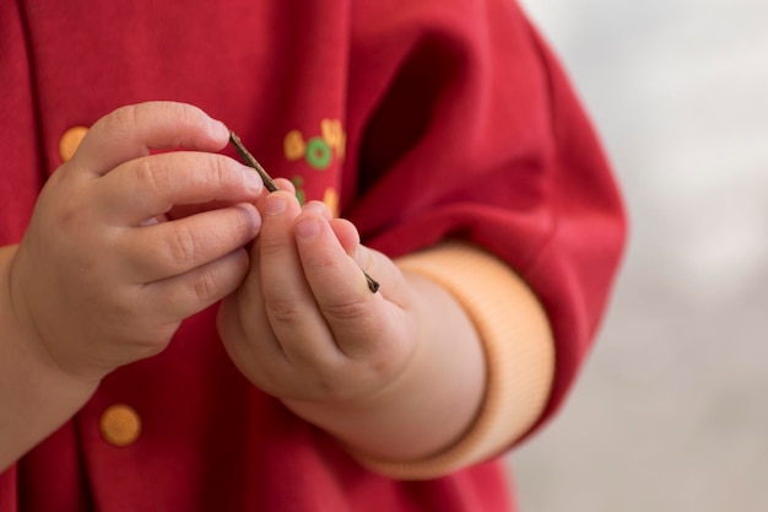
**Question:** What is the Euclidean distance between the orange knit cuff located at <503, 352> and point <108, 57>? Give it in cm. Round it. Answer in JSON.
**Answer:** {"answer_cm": 16}

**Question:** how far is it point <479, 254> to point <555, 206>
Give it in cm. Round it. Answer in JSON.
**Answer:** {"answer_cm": 5}

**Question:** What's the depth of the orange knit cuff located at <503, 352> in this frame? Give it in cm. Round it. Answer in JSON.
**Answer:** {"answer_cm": 49}

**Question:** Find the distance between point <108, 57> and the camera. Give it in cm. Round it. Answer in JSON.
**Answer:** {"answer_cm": 45}

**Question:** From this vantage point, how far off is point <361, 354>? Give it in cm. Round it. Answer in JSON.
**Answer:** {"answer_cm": 41}

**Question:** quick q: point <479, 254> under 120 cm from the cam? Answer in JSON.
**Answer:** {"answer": true}

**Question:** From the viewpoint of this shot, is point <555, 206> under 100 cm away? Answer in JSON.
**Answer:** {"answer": true}

